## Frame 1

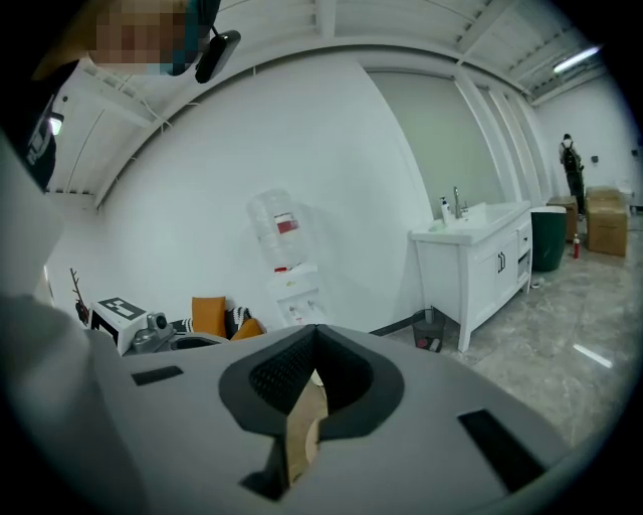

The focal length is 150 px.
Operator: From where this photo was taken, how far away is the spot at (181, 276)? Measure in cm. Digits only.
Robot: 112
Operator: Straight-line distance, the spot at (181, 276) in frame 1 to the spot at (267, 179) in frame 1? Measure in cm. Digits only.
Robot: 120
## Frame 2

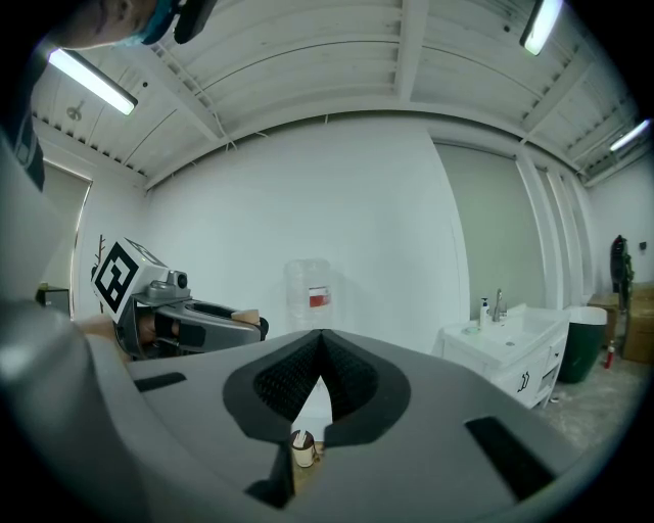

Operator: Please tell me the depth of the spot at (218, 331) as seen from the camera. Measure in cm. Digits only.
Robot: 11
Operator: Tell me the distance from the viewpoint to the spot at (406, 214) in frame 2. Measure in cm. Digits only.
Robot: 101
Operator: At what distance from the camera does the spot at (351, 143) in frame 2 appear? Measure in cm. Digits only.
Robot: 116
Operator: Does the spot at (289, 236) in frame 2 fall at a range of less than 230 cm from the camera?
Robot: Yes.
